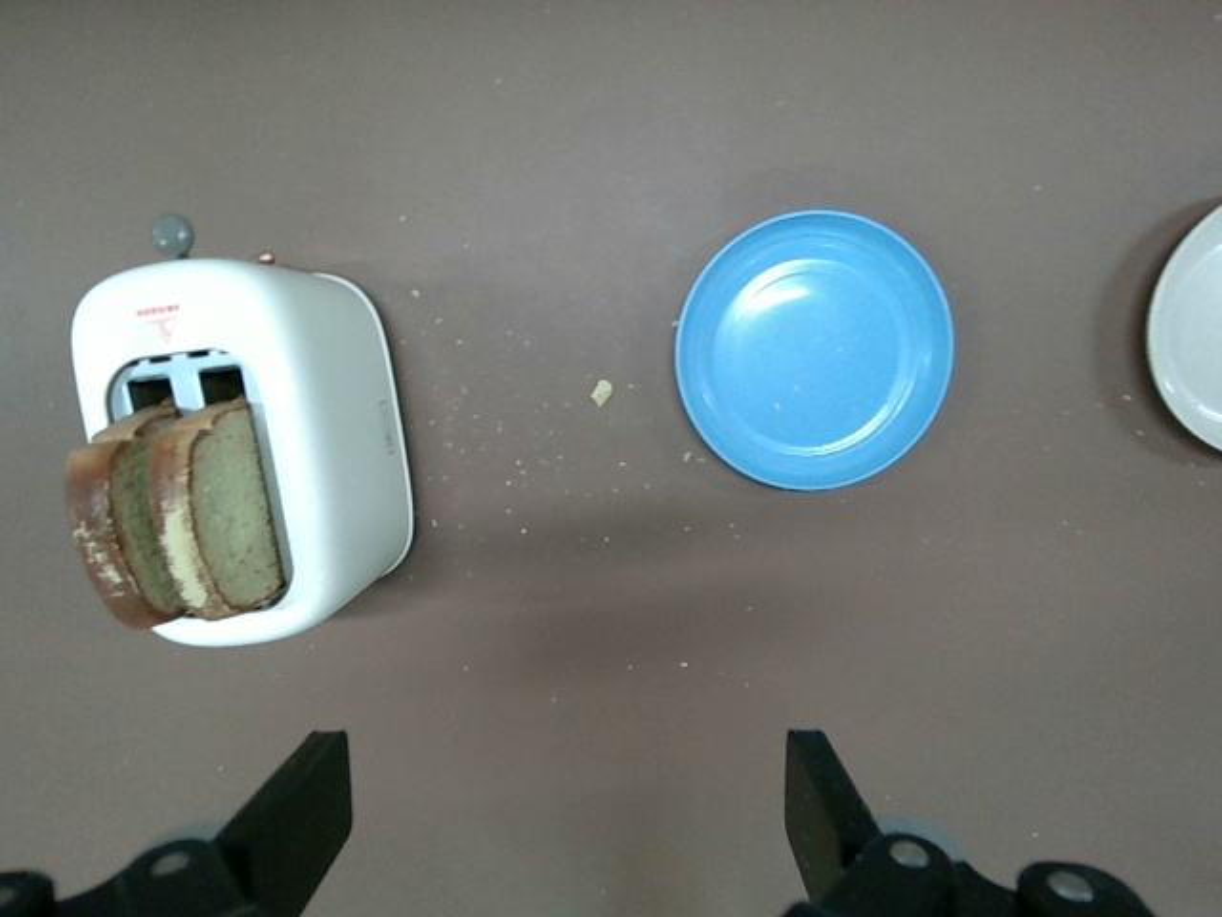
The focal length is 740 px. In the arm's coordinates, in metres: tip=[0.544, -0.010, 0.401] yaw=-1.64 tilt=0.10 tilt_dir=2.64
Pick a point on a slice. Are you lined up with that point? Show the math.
Slice: pixel (205, 469)
Where the gripper would land: (626, 452)
Gap right in the picture ≈ -0.200 m
Gap up in the picture ≈ 0.029 m (measured in the arm's xy plane; from this camera angle, the point appears below the landing spot)
Picture right, in the arm's axes = (cos(yaw), sin(yaw)) = (cos(-1.64), sin(-1.64)) = (-0.069, -0.998)
Picture up, in the arm's axes = (-sin(yaw), cos(yaw)) = (0.998, -0.069)
Move = gap right × picture right + gap up × picture up = -0.200 × (-0.069, -0.998) + 0.029 × (0.998, -0.069) = (0.043, 0.198) m
Goal = tip + move = (0.544, -0.010) + (0.043, 0.198) = (0.587, 0.188) m
Length of the move = √(0.043² + 0.198²) = 0.203 m
Lined up (within 0.02 m)? 0.203 ≥ 0.02, so no
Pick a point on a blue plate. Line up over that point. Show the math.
Blue plate: pixel (816, 333)
Where the gripper would land: (626, 452)
Gap right in the picture ≈ 0.140 m
Gap up in the picture ≈ 0.088 m
Picture right, in the arm's axes = (cos(yaw), sin(yaw)) = (cos(-1.64), sin(-1.64)) = (-0.069, -0.998)
Picture up, in the arm's axes = (-sin(yaw), cos(yaw)) = (0.998, -0.069)
Move = gap right × picture right + gap up × picture up = 0.140 × (-0.069, -0.998) + 0.088 × (0.998, -0.069) = (0.078, -0.146) m
Goal = tip + move = (0.544, -0.010) + (0.078, -0.146) = (0.622, -0.156) m
Length of the move = √(0.078² + (-0.146)²) = 0.166 m
Lined up to begin with (within 0.02 m)? 0.166 ≥ 0.02, so no
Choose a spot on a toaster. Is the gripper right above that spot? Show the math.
Toaster: pixel (197, 333)
Where the gripper would land: (626, 452)
Gap right in the picture ≈ -0.227 m
Gap up in the picture ≈ 0.096 m
Picture right, in the arm's axes = (cos(yaw), sin(yaw)) = (cos(-1.64), sin(-1.64)) = (-0.069, -0.998)
Picture up, in the arm's axes = (-sin(yaw), cos(yaw)) = (0.998, -0.069)
Move = gap right × picture right + gap up × picture up = -0.227 × (-0.069, -0.998) + 0.096 × (0.998, -0.069) = (0.111, 0.220) m
Goal = tip + move = (0.544, -0.010) + (0.111, 0.220) = (0.655, 0.210) m
Length of the move = √(0.111² + 0.220²) = 0.246 m
Lined up (within 0.02 m)? 0.246 ≥ 0.02, so no
